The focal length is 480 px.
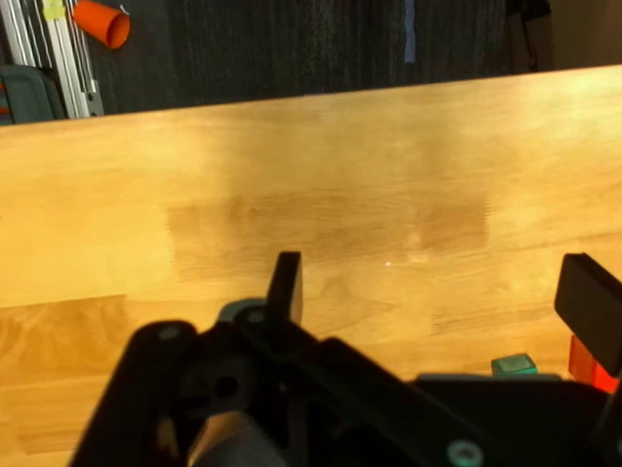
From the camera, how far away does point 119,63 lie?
122.1cm

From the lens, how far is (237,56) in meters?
1.21

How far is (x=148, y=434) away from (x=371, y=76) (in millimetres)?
1235

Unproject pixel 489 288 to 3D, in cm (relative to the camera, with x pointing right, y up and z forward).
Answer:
(16.0, -4.9, 41.6)

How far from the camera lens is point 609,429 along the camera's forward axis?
2.70 inches

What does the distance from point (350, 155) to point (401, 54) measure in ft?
3.03

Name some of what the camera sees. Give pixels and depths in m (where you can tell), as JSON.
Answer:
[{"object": "table", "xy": [332, 155], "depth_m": 0.393}, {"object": "orange cube", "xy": [587, 370]}, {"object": "green cube", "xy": [515, 364], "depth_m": 0.427}]

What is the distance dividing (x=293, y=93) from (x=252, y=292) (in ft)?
2.98

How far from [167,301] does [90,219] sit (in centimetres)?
9.5

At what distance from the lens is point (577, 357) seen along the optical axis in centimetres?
42.3

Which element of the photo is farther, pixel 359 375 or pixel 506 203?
pixel 506 203

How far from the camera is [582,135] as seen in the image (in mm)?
382

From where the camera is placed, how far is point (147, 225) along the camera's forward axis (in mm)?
417

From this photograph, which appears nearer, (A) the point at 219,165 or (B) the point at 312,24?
(A) the point at 219,165

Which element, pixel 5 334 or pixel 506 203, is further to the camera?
pixel 5 334

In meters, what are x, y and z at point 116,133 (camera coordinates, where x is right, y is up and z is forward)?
(-0.157, 0.081, 0.401)

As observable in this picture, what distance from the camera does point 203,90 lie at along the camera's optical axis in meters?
1.24

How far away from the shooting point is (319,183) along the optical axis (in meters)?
0.40
